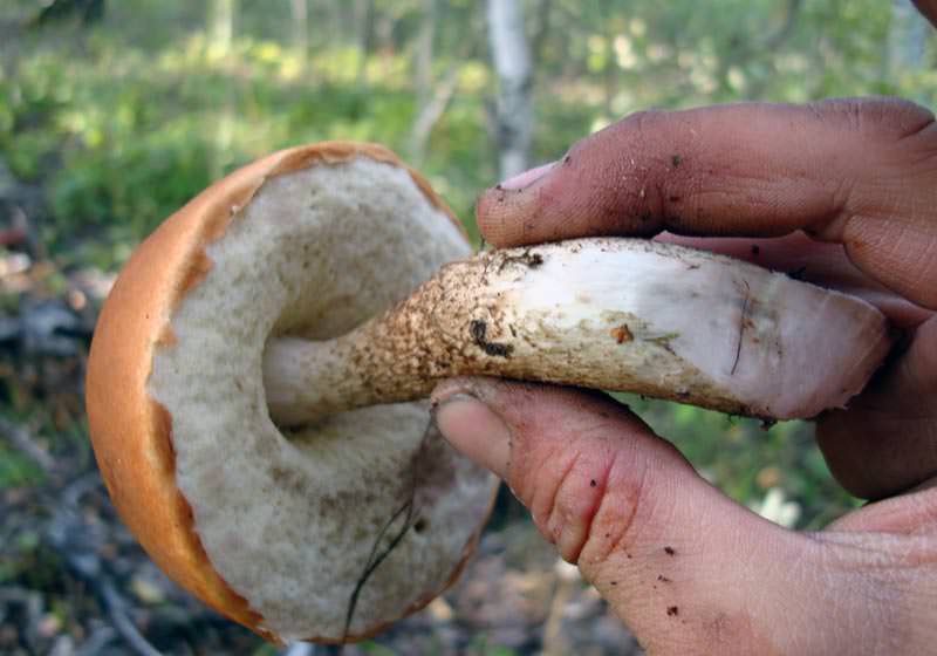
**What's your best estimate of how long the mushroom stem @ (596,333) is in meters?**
0.090m

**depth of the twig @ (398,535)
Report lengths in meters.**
0.176m

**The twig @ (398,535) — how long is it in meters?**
0.045m

